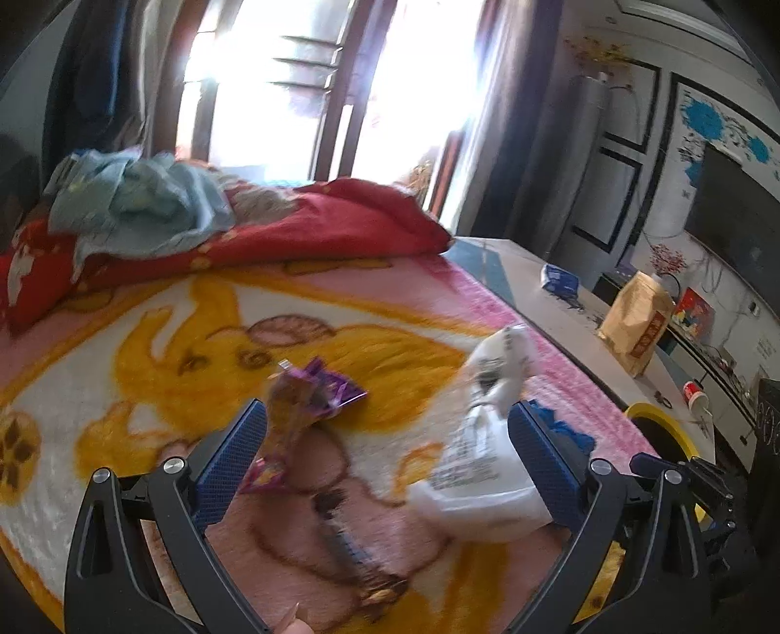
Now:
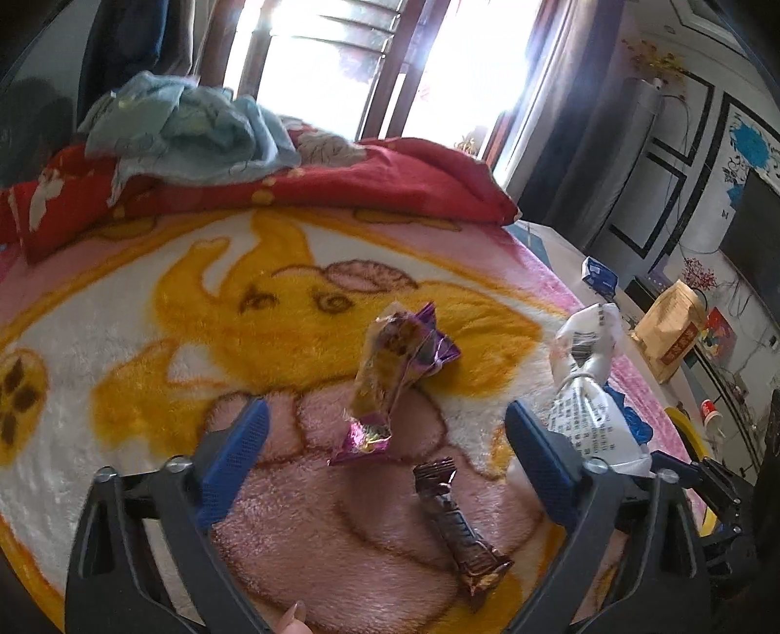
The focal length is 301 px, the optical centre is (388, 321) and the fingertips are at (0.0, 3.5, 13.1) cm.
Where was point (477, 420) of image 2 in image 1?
[381, 453]
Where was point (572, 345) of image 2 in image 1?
[478, 373]
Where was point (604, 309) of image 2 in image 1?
[512, 332]
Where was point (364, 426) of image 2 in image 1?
[267, 463]
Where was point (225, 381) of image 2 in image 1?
[168, 432]
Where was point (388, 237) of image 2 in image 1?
[312, 287]
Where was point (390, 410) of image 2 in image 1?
[287, 450]
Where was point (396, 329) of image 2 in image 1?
[285, 383]
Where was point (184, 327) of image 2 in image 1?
[137, 390]
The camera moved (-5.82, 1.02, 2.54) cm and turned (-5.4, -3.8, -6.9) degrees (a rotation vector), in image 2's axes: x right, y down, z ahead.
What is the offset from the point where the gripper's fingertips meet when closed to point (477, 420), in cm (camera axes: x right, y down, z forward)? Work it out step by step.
Same point in image 1: (381, 453)
Lens distortion: too large to triangulate
Estimated depth ≈ 17.6 cm
Right of the camera ≈ 5.6 cm
Down from the camera ≈ 6.3 cm
Offset = (right, down, depth) - fingertips = (5.6, 6.3, 17.6) - (0.0, 3.5, 13.1) = (5.6, 2.8, 4.5) cm
Between the fingers? no
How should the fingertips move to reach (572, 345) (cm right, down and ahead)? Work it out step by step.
Same point in image 1: (478, 373)
Lens distortion: too large to triangulate
Estimated depth ≈ 19.4 cm
Right of the camera ≈ 13.7 cm
Down from the camera ≈ 1.8 cm
Offset = (right, down, depth) - fingertips = (13.7, 1.8, 19.4) - (0.0, 3.5, 13.1) = (13.7, -1.7, 6.3) cm
Between the fingers? no
